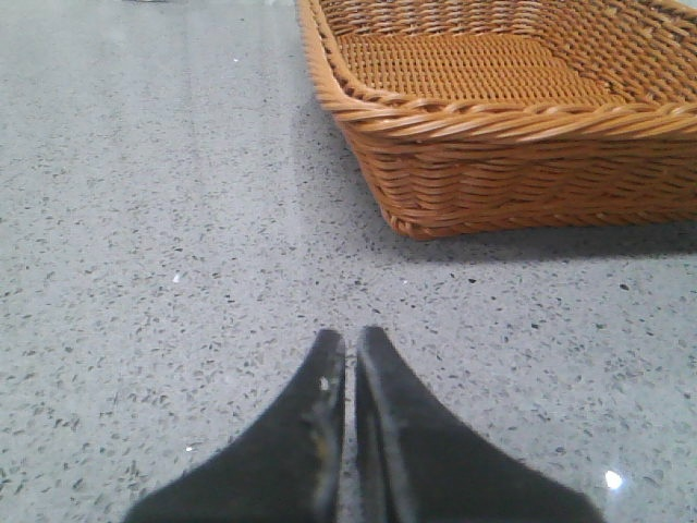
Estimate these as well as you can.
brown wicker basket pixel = <512, 163>
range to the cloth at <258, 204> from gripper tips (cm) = no cloth in this image
